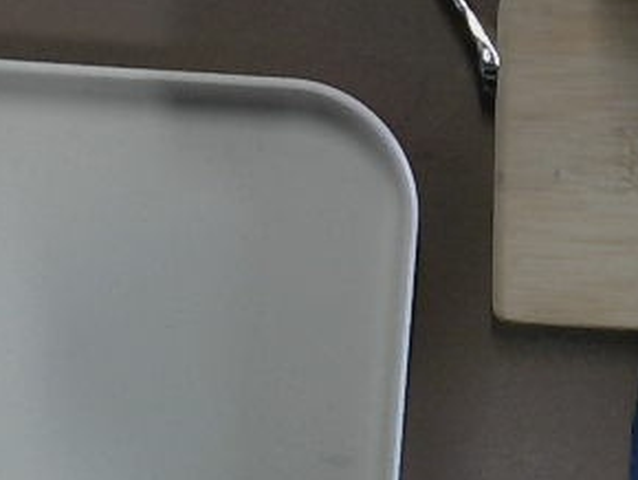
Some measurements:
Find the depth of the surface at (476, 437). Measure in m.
0.281 m
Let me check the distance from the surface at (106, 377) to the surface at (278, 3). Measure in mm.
116 mm
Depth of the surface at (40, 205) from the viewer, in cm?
28.9 cm
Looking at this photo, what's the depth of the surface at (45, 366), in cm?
29.7 cm
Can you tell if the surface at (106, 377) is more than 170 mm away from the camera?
Yep
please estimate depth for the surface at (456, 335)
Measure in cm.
27.7 cm
